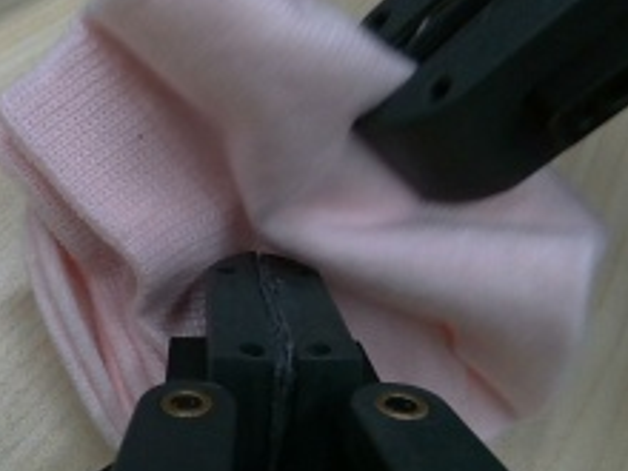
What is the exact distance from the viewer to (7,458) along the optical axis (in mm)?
92

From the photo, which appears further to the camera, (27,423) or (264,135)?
(27,423)

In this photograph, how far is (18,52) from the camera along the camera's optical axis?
14.8cm

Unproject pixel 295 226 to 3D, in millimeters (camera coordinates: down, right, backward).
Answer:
(-1, -3, -82)

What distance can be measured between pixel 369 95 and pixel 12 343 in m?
0.075

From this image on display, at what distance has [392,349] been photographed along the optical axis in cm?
8.6

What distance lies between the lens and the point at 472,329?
81 millimetres

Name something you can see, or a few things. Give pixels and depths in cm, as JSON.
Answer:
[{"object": "sock", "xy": [201, 149], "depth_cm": 8.0}]

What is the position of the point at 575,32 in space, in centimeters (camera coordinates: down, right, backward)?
(-2.2, 2.8, -7.5)

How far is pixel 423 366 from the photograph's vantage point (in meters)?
0.086

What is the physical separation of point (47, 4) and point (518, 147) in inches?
5.33

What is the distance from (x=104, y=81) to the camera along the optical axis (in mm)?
79

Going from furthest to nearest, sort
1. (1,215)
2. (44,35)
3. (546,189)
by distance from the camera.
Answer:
(44,35) > (1,215) > (546,189)

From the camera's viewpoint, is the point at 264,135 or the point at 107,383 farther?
the point at 107,383

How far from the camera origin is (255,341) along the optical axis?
6.5 cm

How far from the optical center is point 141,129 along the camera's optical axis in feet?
0.260

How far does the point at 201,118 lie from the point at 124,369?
4.5 centimetres
